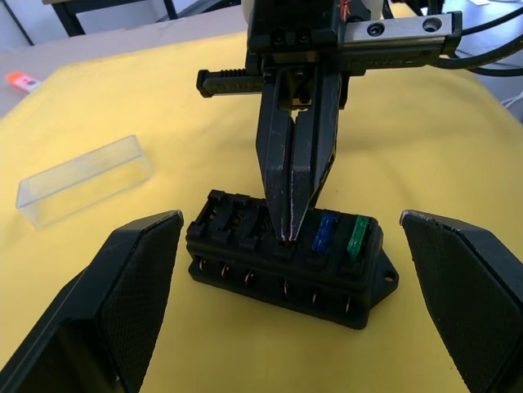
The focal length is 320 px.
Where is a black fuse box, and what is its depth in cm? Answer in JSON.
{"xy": [333, 274], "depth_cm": 13.0}
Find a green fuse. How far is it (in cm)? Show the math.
Position in the image: (362, 221)
Edges: (350, 258), (364, 216)
Size in the image = sqrt((364 - 350)**2 + (258 - 216)**2) = 44 px
True size ~ 1.9 cm
Depth = focal length * true size / size in the image = 320 * 1.9 / 44 = 13.8 cm
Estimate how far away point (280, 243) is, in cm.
14.1
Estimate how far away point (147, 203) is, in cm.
21.9
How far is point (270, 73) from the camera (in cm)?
14.7
